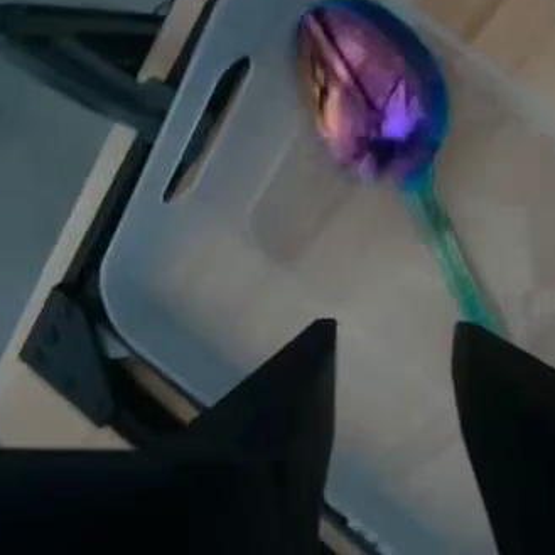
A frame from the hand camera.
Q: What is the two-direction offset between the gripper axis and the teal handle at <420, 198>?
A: Right by 1.6 centimeters; up by 0.2 centimeters.
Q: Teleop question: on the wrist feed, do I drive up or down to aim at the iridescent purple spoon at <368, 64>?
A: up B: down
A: A
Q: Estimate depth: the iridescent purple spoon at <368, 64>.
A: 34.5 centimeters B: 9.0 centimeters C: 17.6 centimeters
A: C
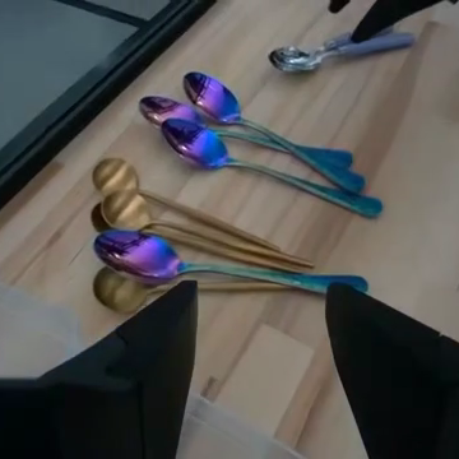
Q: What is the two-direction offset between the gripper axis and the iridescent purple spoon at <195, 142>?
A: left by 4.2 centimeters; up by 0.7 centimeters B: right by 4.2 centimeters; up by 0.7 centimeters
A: A
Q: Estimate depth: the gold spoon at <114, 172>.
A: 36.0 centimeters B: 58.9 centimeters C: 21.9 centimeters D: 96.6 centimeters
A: A
